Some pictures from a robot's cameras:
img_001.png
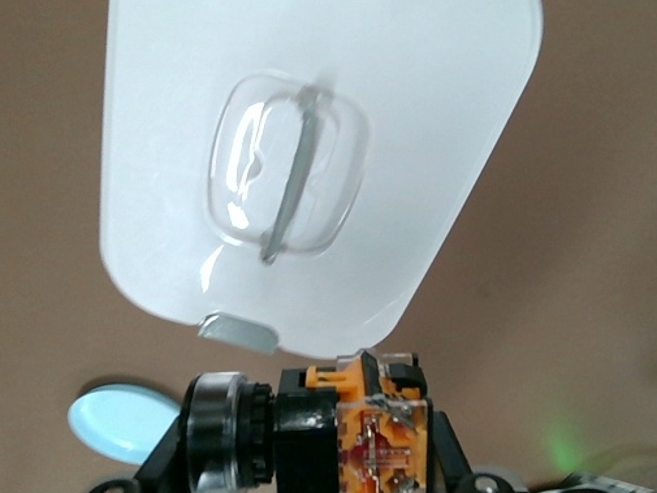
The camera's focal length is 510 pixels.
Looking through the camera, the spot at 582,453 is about 74.4 centimeters away.
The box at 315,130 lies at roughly 31.4 centimeters from the camera.
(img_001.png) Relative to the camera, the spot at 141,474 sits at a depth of 12.1 centimeters.
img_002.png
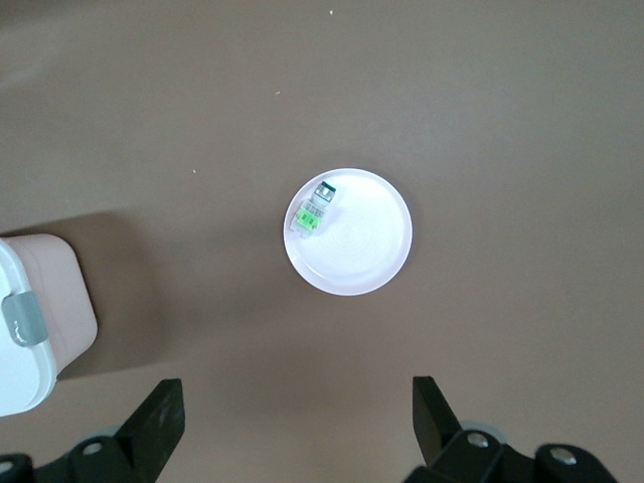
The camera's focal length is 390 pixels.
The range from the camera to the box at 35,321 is 46.8 centimeters.
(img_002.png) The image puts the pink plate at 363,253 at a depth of 57.9 centimeters.
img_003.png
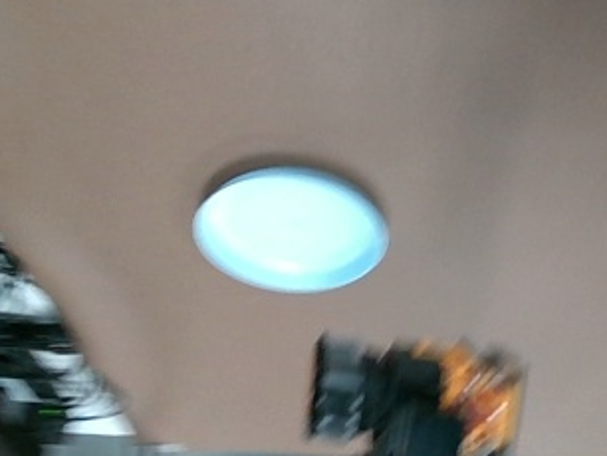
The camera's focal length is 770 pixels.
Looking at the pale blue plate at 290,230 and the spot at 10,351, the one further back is the spot at 10,351.
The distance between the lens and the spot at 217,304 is 92.6 centimeters.
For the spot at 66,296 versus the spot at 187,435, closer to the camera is the spot at 66,296.
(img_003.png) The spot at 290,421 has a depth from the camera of 119.2 centimeters.
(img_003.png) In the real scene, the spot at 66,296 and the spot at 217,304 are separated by 18.4 centimeters, point to point.
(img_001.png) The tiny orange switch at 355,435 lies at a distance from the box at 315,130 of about 22.0 centimeters.
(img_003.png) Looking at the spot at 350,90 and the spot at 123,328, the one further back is the spot at 123,328.
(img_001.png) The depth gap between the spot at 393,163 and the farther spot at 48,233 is 24.4 centimeters.
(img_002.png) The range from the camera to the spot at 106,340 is 63.3 centimeters.
